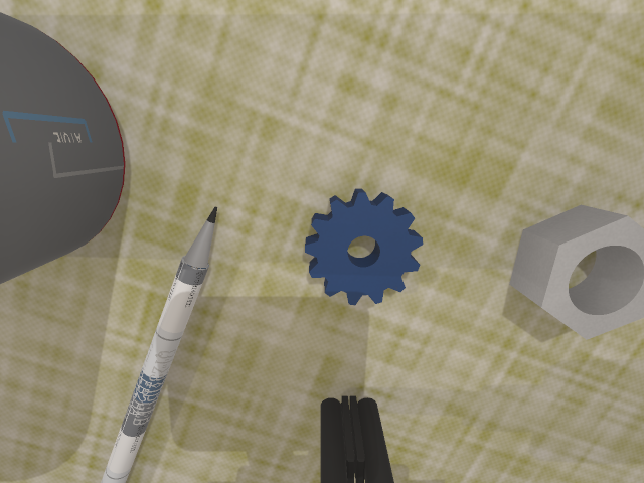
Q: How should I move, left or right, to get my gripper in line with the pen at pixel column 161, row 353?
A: Easy: left.
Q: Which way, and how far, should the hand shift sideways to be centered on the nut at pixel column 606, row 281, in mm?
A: It's 79 mm right.
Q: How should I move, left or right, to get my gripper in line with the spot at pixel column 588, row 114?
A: I'm going with right.
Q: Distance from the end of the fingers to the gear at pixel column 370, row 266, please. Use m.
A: roughly 0.05 m
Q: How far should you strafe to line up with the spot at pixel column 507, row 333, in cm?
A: 5 cm right, approximately.
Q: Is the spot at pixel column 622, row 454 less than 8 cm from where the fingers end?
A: no
